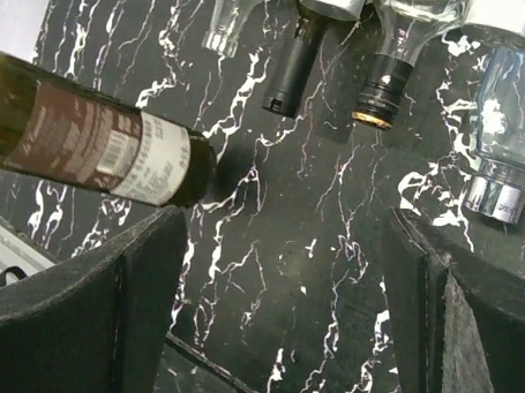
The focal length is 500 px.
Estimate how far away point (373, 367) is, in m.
0.369
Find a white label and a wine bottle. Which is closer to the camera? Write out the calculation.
White label: pixel (155, 178), depth ≈ 37.9 cm
Wine bottle: pixel (1, 114), depth ≈ 29.0 cm
Comparison: 29.0 < 37.9
Closer: wine bottle
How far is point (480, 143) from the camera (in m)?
0.285
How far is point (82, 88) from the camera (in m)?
0.343
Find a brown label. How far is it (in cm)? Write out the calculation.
Position in the image: (76, 148)
Edge pixels: (27, 124), (133, 160)
Apparent size = √((133 − 27)² + (160 − 124)²) = 112 px
Physical size ≈ 7.4 cm
Depth = focal length × physical size ÷ apparent size = 500 × 7.4 ÷ 112 = 33.0 cm
